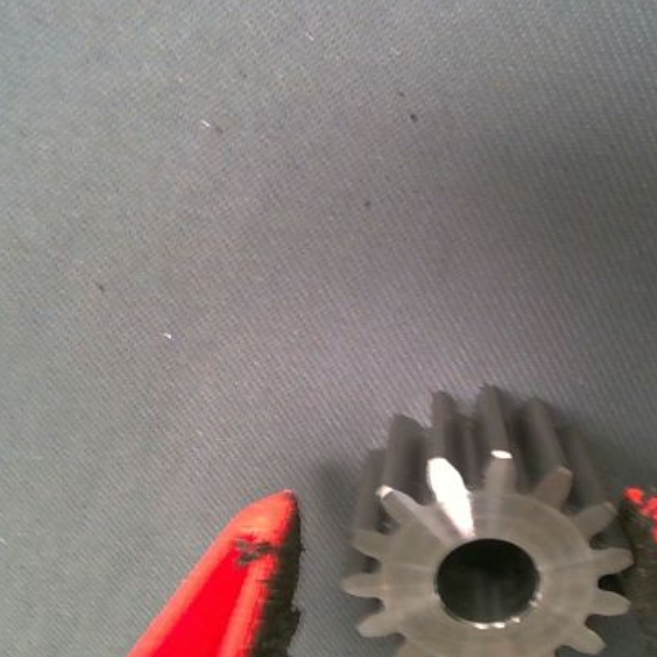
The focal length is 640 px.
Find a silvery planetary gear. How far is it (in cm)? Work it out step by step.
Location: (485, 513)
Endpoints: (357, 517), (627, 566)
Size in pixels = sqrt((627 - 357)**2 + (566 - 517)**2) = 274 px
Actual size ~ 3.7 cm
Depth = focal length * actual size / size in pixels = 640 * 3.7 / 274 = 8.6 cm
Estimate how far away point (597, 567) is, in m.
0.09
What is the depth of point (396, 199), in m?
0.10
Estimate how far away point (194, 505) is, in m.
0.12
